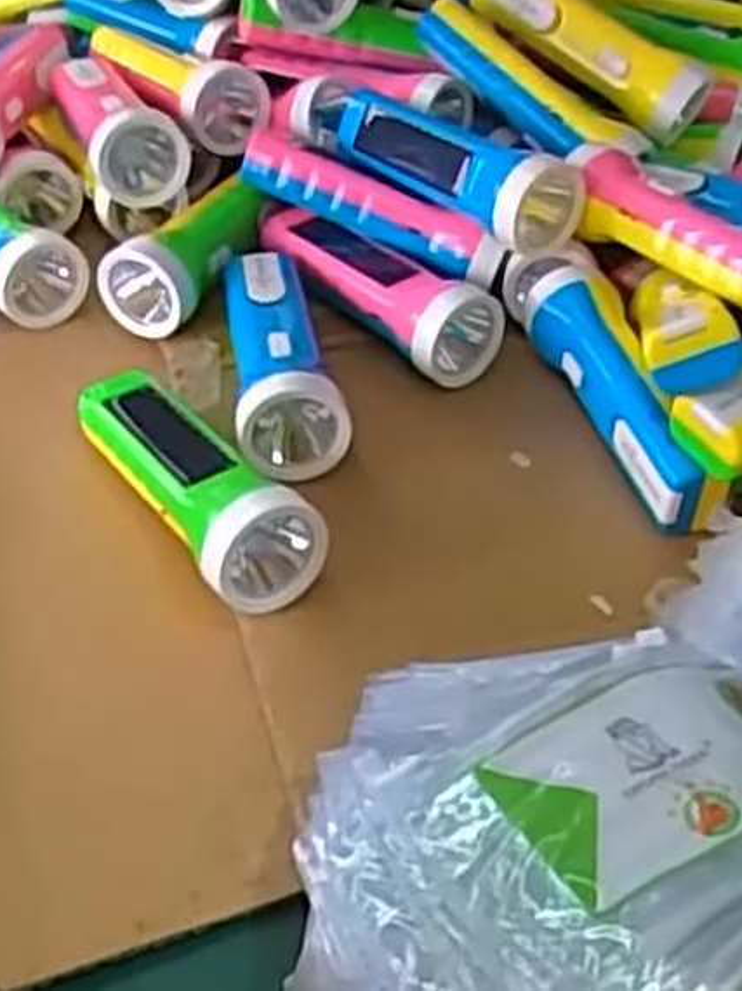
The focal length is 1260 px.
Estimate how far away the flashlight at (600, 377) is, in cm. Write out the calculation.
Edge pixels: (522, 259), (704, 528)
Actual span ≈ 16.6 cm
Span in the image = √((704 - 522)² + (528 - 259)²) = 325 px
Distance from the camera = focal length × actual span / span in the image = 1260 × 16.6 / 325 = 64.4 cm
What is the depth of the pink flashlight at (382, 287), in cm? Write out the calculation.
Edge pixels: (272, 211), (491, 366)
Actual span ≈ 15.1 cm
Span in the image = √((491 - 272)² + (366 - 211)²) = 268 px
Distance from the camera = focal length × actual span / span in the image = 1260 × 15.1 / 268 = 71.0 cm
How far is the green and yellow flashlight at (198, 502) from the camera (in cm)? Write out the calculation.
Edge pixels: (94, 381), (305, 594)
Actual span ≈ 13.9 cm
Span in the image = √((305 - 94)² + (594 - 381)²) = 300 px
Distance from the camera = focal length × actual span / span in the image = 1260 × 13.9 / 300 = 58.4 cm
